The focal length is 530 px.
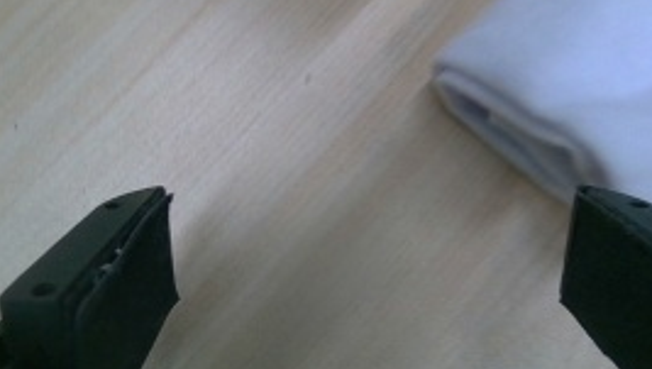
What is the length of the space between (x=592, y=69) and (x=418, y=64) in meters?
0.042

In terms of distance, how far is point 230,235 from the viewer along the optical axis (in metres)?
0.124

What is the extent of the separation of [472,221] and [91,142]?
94 mm

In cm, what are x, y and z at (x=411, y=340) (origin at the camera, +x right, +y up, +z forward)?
(2.1, -3.8, 12.8)

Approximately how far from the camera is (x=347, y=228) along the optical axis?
12.9 cm

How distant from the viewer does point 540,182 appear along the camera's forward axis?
0.438ft

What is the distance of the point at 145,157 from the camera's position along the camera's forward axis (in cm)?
12.3

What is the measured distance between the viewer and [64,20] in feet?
0.404

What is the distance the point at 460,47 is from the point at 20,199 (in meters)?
0.104

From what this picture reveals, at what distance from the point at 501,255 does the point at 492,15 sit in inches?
2.29

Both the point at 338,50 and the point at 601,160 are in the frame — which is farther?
the point at 338,50

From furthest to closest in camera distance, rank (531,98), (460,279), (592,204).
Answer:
(460,279) → (531,98) → (592,204)

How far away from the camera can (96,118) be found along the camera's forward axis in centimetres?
12.2

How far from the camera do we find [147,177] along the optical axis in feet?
0.402

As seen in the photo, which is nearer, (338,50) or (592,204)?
(592,204)

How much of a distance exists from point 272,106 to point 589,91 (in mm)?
70

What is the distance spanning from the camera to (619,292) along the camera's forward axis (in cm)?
8.0

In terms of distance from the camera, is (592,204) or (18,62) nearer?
(592,204)

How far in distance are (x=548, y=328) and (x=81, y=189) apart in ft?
0.388

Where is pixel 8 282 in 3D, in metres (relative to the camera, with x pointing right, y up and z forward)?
(-0.071, -0.022, 0.115)

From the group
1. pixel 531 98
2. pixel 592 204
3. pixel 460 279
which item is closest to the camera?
pixel 592 204

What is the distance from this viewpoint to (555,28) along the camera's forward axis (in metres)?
0.112

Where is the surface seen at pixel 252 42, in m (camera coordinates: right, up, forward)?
(-0.018, 0.035, 0.130)
